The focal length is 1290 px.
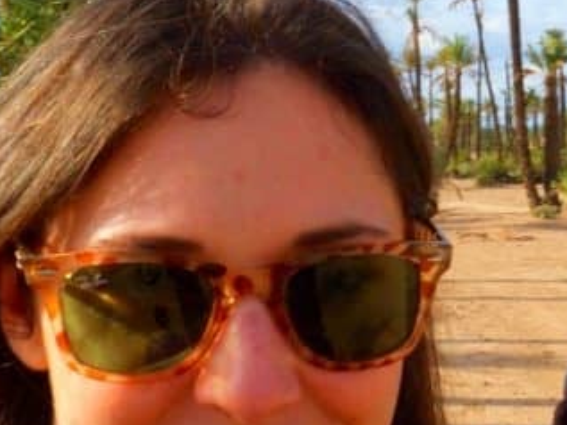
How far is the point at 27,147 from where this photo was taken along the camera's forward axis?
137 centimetres

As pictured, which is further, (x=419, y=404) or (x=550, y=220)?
(x=550, y=220)

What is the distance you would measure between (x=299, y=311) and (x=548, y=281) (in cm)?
1661

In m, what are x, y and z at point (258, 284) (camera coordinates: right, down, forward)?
(-0.02, 0.07, 1.23)

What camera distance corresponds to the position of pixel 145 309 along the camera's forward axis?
124 centimetres

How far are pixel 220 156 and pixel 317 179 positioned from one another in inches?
3.7

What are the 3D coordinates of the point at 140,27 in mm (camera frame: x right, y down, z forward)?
(-140, -184, 1340)

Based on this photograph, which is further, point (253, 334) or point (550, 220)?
point (550, 220)

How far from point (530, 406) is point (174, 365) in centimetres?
934

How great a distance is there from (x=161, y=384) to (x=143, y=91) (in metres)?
0.28

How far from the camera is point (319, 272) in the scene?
4.05 ft

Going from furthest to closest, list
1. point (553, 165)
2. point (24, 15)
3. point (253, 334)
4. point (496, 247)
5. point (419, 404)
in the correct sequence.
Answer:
point (553, 165)
point (496, 247)
point (24, 15)
point (419, 404)
point (253, 334)

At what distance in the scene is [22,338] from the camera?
58.5 inches

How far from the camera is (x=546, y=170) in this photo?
32.3m

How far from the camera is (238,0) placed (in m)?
1.34

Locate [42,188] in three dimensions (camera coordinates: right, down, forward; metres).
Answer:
(-0.24, -0.02, 1.34)

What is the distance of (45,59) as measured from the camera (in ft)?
4.74

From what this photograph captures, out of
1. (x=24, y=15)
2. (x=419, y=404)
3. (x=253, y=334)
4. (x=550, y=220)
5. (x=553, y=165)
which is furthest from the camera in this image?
(x=553, y=165)

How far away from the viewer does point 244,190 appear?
1229mm

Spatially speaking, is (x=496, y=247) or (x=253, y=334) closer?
(x=253, y=334)

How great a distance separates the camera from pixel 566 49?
4972cm

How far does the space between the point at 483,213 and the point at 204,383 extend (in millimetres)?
30217

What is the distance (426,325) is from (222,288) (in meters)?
0.31
